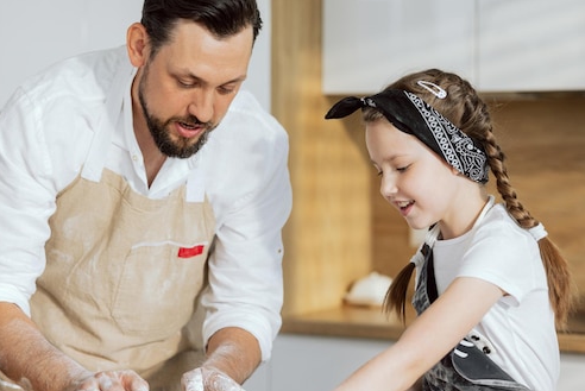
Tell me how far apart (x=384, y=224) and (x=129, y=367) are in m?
1.57

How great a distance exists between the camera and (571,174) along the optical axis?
3.01 metres

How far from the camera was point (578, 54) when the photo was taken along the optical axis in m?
2.64

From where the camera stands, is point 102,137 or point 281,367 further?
point 281,367

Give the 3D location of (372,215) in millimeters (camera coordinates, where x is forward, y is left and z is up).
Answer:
(3295, -257, -65)

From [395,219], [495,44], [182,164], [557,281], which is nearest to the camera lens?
[557,281]

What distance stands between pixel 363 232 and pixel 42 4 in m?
1.20

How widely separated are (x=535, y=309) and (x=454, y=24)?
1461 millimetres

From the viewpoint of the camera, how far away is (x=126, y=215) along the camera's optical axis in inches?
68.3

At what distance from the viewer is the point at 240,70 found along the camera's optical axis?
1.58m

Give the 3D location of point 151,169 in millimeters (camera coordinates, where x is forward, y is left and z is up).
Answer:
(1755, 240, 45)

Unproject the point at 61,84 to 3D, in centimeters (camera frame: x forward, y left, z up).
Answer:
(171, 38, 18)

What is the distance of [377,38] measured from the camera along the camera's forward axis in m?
2.84

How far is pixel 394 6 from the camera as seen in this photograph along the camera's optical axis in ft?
9.26

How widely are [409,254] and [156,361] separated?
1.50 m

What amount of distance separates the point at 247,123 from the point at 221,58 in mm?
280

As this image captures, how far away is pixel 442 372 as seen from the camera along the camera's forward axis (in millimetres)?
1430

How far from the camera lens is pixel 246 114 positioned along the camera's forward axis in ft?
6.00

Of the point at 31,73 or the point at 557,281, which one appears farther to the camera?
the point at 31,73

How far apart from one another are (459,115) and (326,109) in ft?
4.99

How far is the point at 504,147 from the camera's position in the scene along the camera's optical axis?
3063 mm

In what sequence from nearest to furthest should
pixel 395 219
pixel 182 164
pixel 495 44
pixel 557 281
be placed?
pixel 557 281
pixel 182 164
pixel 495 44
pixel 395 219

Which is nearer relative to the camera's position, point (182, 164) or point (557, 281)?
point (557, 281)
